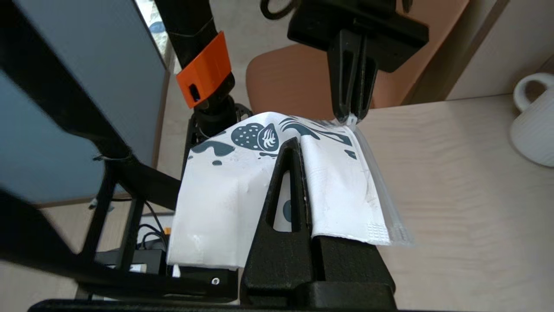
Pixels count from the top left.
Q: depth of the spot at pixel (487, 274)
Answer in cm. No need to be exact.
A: 32 centimeters
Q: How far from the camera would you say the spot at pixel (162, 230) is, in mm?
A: 509 millimeters
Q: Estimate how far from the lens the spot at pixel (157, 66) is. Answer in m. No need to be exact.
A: 1.33 meters
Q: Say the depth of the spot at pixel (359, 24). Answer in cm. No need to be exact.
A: 23 centimeters
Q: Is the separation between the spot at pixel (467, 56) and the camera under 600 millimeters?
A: yep
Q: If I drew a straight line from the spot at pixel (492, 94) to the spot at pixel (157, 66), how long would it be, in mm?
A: 1315 millimeters
